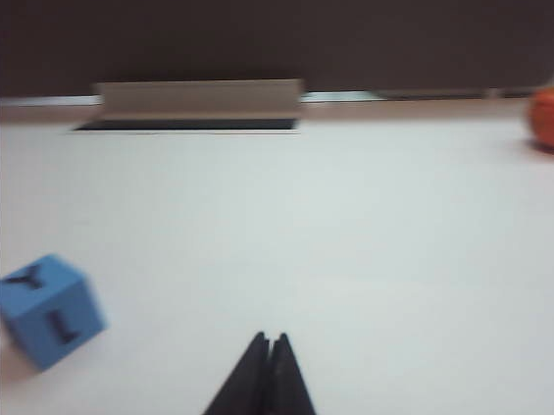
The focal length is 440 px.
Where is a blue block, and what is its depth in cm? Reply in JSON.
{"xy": [49, 310], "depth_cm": 29.0}
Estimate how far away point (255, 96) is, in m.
0.77
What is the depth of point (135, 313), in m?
0.34
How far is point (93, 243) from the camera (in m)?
0.43
